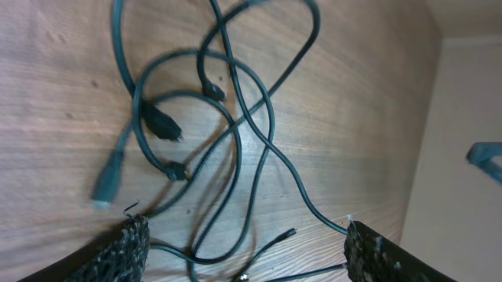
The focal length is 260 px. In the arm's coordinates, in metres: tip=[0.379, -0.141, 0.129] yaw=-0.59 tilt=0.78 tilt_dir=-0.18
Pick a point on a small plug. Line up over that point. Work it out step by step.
Small plug: at (107, 184)
Where the gripper would land: (127, 160)
Offset right in the picture ~ -0.017 m
Offset up in the picture ~ -0.015 m
Picture right, in the arm's axes = (cos(yaw), sin(yaw)) = (cos(-0.59), sin(-0.59)) = (0.831, -0.556)
Picture up, in the arm's axes = (-sin(yaw), cos(yaw)) = (0.556, 0.831)
Move = offset right * picture right + offset up * picture up = -0.017 * (0.831, -0.556) + (-0.015) * (0.556, 0.831) = (-0.022, -0.003) m
Target = tip + move = (0.379, -0.141) + (-0.022, -0.003) = (0.357, -0.144) m
Distance to move = sqrt((-0.022)**2 + (-0.003)**2) = 0.022 m
Lined up before the move (within 0.02 m)? 0.022 >= 0.02, so no
